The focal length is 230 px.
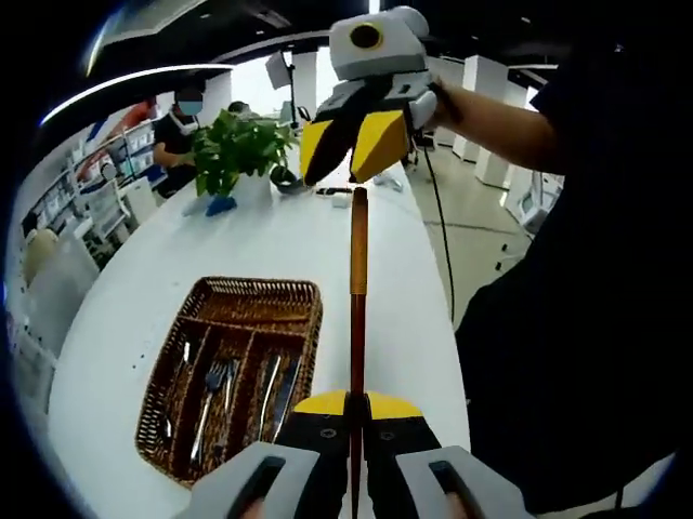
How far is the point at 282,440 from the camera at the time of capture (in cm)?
5.9

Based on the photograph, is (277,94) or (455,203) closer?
(455,203)

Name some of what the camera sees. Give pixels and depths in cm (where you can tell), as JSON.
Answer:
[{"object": "person", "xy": [178, 108]}, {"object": "long wooden-handled utensil", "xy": [357, 281], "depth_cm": 10.1}, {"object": "potted plant", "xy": [233, 151], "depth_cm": 47.9}, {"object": "fork", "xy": [213, 378], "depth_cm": 27.2}, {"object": "wicker cutlery basket", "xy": [255, 284], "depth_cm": 37.5}]

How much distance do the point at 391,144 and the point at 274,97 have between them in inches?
201.96

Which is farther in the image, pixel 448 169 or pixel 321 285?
pixel 448 169

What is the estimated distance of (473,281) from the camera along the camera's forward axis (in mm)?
1459

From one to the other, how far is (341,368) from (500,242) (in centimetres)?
203.2

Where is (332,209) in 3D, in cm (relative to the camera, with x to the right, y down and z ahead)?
(-7.7, -20.9, 63.8)

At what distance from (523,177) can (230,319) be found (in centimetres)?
279.1

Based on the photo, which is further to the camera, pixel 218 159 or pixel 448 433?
pixel 218 159

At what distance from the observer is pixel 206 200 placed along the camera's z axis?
72.4 cm

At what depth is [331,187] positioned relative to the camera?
0.716 metres

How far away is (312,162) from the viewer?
0.111 m

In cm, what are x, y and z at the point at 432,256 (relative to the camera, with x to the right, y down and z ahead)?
(16.5, -5.5, 49.6)

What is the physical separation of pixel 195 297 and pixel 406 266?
43.2 centimetres

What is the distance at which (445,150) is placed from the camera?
4102 mm

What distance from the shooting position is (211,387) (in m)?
0.262

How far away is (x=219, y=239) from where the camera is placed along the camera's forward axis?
541 mm
